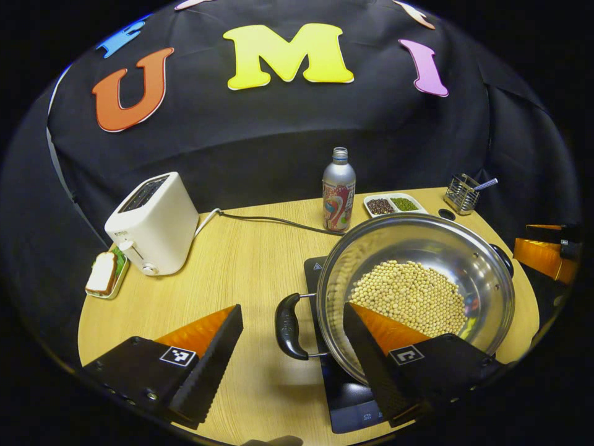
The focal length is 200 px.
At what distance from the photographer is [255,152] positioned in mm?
488

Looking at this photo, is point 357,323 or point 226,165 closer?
point 357,323

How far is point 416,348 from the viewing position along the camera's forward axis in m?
0.063

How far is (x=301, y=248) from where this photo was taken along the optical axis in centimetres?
38.1

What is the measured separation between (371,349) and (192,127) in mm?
571

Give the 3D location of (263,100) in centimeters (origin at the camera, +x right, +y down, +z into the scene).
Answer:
(-8.1, -34.4, 39.8)

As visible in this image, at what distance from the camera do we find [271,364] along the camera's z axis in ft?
0.661

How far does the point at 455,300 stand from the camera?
0.182m

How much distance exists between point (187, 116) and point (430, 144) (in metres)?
0.763

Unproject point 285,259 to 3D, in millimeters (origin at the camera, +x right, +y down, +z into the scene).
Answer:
(-21, 76, 362)

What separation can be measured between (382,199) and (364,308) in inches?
15.65

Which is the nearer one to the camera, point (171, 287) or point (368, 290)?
point (368, 290)

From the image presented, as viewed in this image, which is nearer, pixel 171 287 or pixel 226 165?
pixel 171 287

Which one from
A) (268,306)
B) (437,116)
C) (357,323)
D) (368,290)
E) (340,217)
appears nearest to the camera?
(357,323)

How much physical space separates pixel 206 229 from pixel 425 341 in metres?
0.487

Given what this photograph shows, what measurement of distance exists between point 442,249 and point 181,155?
62.0 cm

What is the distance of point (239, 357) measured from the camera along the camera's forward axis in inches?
8.25

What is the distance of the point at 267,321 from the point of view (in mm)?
262

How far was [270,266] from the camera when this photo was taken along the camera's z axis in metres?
0.353

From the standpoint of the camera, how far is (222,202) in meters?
0.562

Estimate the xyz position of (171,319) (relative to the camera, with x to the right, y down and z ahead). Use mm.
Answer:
(-219, 189, 255)

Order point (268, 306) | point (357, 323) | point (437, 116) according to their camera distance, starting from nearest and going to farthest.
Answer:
point (357, 323)
point (268, 306)
point (437, 116)

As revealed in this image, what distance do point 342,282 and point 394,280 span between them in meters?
0.079
